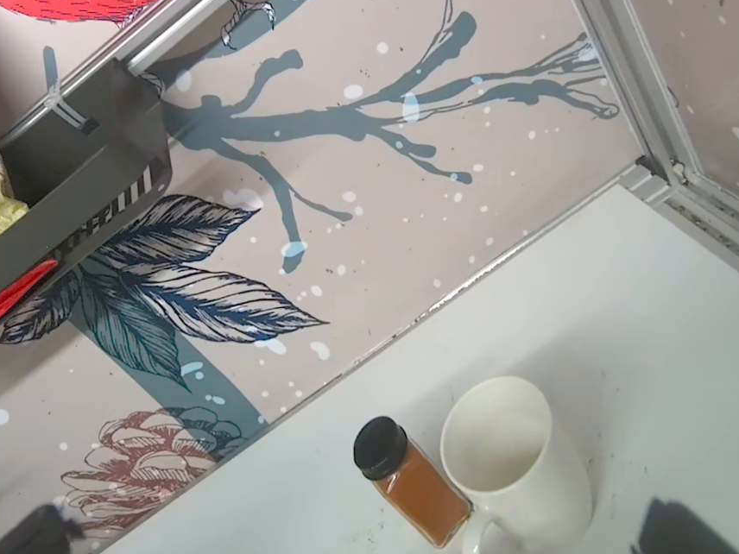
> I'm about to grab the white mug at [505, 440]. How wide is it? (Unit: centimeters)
8.5 centimeters
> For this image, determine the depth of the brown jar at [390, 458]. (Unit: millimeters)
431 millimeters
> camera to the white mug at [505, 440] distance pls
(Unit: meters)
0.437 meters
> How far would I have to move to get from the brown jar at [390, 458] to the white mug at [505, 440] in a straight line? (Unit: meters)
0.088 meters
